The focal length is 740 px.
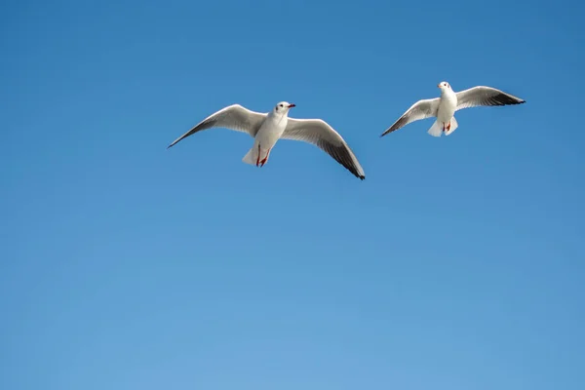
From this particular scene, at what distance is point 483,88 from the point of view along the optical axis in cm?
1472

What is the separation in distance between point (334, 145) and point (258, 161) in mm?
1576

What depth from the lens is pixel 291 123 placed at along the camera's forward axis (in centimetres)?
1332

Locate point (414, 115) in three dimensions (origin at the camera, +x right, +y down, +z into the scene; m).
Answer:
(2.46, -1.59, 14.80)

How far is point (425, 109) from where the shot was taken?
48.4 ft

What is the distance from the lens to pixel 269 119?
42.0 feet

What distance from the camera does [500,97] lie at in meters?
15.0

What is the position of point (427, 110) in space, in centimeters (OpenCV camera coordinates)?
(270, -169, 1477)

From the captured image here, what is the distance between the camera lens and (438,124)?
1465cm

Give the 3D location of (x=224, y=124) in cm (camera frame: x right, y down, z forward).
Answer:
(-120, -125, 1305)

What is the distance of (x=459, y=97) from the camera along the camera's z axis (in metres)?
14.8

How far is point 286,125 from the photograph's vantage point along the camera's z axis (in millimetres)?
13211

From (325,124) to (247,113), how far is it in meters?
1.48

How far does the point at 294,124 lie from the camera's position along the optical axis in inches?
526
